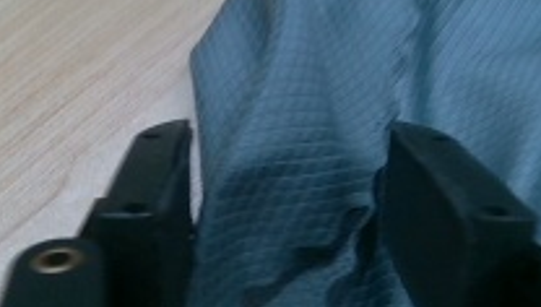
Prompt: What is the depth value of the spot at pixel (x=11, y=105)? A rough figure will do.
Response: 6 inches

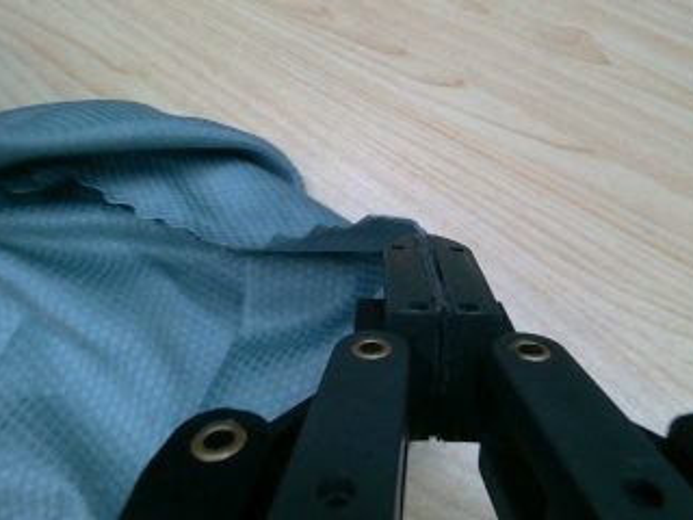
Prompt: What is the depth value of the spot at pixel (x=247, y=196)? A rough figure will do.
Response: 6 inches

